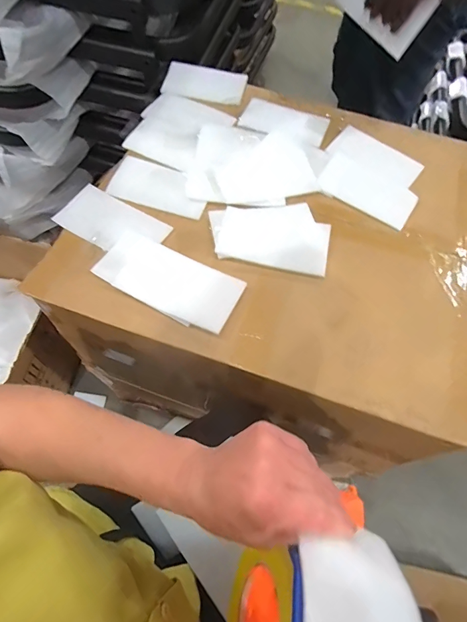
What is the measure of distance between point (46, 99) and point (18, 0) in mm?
145

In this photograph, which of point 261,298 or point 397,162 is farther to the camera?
point 397,162

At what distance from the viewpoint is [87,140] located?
0.876 metres

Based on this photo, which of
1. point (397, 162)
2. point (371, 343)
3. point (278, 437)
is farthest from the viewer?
point (397, 162)

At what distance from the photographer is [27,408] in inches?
11.12

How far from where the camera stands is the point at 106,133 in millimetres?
910

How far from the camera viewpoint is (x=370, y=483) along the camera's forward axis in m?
0.875

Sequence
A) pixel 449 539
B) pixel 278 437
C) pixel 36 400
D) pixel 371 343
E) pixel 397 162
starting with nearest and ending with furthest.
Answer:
1. pixel 278 437
2. pixel 36 400
3. pixel 371 343
4. pixel 397 162
5. pixel 449 539

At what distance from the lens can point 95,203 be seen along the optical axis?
51.1 centimetres

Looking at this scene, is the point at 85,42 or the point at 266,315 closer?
the point at 266,315

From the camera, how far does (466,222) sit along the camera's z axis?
0.544m

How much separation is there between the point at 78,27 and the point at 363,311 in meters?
0.698

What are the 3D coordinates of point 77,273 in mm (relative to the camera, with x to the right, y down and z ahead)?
(-195, -47, 461)

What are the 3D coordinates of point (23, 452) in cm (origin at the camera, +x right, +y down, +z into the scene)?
(-15.0, 10.1, 26.4)

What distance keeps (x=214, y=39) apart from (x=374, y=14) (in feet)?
1.518

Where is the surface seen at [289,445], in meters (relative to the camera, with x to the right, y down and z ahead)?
(0.039, 0.092, 0.254)

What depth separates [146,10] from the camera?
613 millimetres

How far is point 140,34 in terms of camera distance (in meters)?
0.647

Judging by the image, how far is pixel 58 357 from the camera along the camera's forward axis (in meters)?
0.795

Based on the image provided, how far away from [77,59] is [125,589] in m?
0.831

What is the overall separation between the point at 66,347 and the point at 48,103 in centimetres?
49.2

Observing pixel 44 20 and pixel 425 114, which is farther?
pixel 425 114

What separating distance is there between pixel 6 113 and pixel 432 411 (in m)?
0.893
